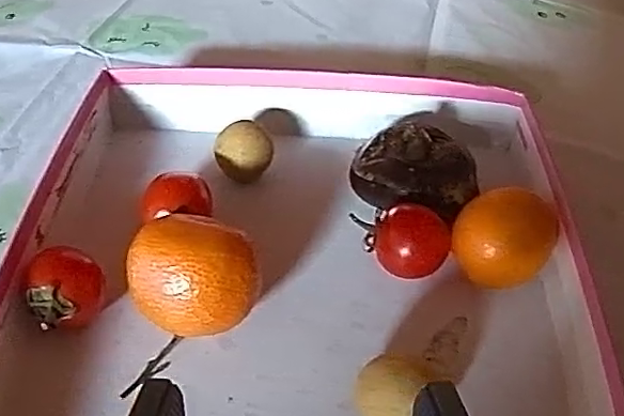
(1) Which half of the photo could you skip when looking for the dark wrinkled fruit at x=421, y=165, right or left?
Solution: left
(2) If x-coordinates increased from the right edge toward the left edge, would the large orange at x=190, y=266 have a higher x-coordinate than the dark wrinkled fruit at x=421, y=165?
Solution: yes
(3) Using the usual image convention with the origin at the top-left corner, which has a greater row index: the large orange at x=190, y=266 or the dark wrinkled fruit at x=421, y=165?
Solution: the large orange
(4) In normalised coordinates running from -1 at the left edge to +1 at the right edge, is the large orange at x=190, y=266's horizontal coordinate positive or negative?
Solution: negative
